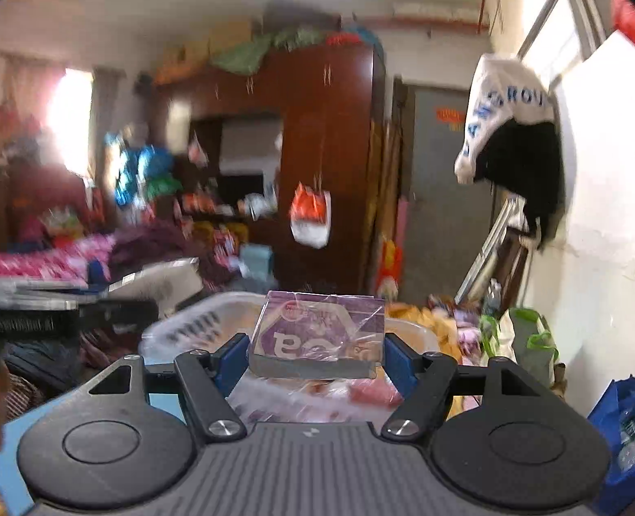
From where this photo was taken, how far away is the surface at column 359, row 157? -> 2.31 m
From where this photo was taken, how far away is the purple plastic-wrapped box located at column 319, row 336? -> 0.13 m
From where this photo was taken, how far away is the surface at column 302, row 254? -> 2.60 m
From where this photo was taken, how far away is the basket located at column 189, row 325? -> 0.32 m
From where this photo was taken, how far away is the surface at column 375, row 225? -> 2.60 m
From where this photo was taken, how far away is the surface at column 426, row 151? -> 2.39 m
